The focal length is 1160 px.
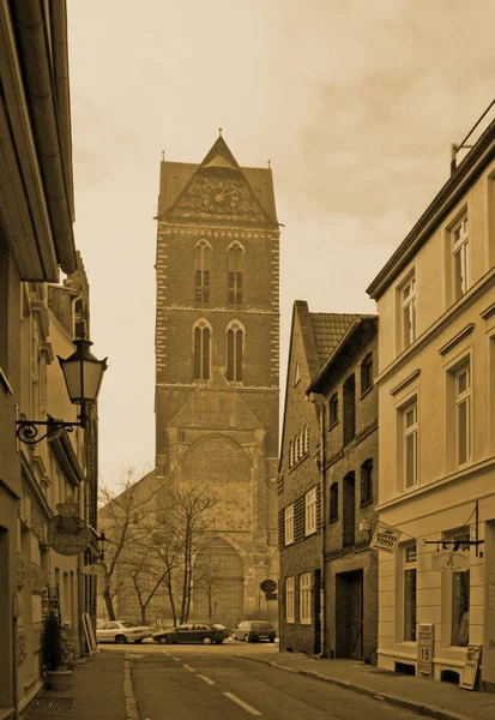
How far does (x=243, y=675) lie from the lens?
85.4 feet

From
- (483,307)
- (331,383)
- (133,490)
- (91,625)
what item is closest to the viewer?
(483,307)

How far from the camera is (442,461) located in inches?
840

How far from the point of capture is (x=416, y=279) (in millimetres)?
23906

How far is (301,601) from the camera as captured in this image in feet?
128

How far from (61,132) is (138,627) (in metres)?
52.0

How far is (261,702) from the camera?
18109mm

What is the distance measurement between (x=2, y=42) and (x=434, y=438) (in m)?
16.1

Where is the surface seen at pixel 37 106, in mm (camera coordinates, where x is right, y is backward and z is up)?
(-1602, -8859, 1936)

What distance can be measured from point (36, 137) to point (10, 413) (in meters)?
3.60

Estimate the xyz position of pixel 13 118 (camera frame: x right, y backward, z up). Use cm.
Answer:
(-172, -852, 177)

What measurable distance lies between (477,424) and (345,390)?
12277 millimetres

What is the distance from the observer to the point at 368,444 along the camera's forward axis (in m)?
28.2

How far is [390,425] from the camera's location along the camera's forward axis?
1011 inches

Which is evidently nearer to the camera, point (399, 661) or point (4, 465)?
point (4, 465)

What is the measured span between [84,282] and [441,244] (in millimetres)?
21097

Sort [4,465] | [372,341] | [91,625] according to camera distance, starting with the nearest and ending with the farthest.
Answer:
1. [4,465]
2. [372,341]
3. [91,625]

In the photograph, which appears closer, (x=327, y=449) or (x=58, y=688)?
(x=58, y=688)

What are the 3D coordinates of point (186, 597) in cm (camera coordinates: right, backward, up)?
(-384, -7294, -1489)

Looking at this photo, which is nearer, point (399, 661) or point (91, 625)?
point (399, 661)

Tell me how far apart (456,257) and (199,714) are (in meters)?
9.91

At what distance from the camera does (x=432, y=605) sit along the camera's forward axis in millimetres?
21953

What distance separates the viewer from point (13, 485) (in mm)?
12414
